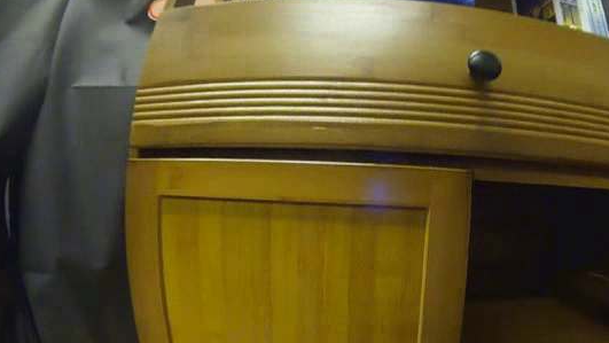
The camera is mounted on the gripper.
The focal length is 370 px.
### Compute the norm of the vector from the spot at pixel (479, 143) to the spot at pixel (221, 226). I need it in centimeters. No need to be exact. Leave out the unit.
20

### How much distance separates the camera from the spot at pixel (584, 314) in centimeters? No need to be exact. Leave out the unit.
35

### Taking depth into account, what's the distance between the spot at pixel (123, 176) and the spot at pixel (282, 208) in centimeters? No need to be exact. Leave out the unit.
47

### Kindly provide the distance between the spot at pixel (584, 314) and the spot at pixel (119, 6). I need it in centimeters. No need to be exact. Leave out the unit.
104

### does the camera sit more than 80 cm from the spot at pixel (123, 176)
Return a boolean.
false

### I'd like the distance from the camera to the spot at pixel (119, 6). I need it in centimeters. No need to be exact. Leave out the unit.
65

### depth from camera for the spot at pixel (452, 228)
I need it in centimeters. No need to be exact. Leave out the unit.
24

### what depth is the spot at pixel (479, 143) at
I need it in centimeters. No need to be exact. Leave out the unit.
23

